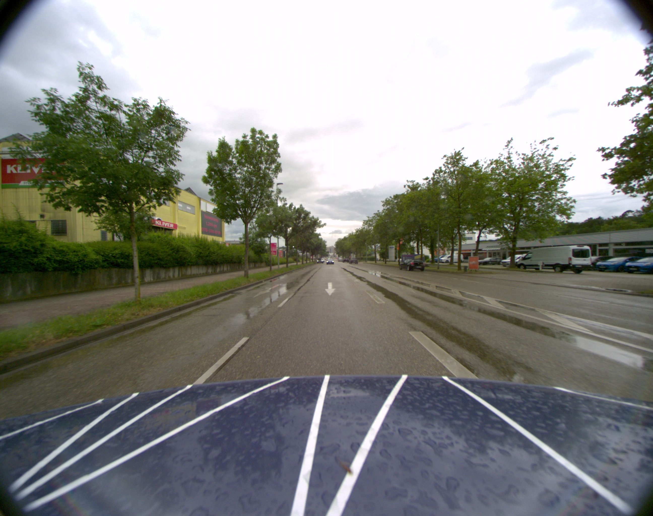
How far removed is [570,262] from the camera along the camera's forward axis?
20.5 m

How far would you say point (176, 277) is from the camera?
56.6ft

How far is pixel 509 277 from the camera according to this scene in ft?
55.5

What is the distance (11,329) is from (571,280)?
24.7m

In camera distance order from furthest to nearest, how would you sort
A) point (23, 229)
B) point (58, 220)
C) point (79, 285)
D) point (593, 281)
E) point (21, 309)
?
point (58, 220) → point (593, 281) → point (79, 285) → point (23, 229) → point (21, 309)

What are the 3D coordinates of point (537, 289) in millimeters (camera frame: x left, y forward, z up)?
(-10268, 11239, -1415)

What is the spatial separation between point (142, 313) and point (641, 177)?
18342 mm

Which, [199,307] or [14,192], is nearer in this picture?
[199,307]

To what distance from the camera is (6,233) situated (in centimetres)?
828

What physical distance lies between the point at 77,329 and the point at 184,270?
14.4 metres

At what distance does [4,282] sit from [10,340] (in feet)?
22.5

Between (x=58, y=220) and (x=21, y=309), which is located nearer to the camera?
(x=21, y=309)

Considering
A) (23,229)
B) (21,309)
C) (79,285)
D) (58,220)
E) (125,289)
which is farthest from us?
(58,220)

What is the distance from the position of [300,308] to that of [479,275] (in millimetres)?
18080

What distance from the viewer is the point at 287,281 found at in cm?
1719

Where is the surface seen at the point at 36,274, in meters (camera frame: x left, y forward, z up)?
(11.53, 9.09, -0.55)

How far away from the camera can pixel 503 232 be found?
85.5ft

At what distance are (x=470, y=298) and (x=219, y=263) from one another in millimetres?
21670

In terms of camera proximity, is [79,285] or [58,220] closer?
[79,285]

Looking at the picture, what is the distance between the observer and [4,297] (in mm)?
8164

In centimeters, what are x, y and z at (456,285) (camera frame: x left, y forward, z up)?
(-718, 1276, -139)

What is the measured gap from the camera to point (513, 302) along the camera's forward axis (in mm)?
8242

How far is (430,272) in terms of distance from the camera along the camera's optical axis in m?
23.5
